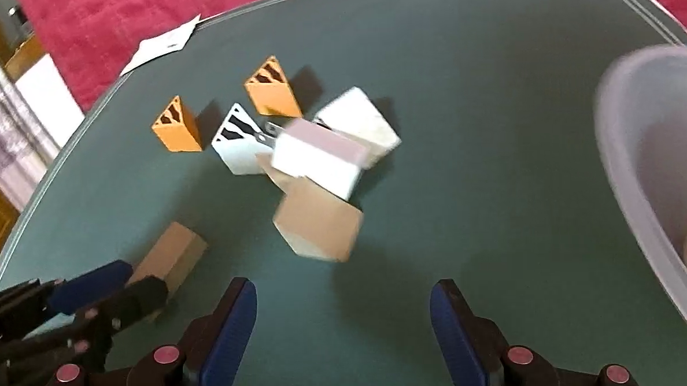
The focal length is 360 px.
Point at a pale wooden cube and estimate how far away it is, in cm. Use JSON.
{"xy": [320, 225], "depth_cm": 16.8}
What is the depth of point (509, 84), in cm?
21.5
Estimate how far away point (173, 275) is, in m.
0.181
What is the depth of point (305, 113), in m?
0.253
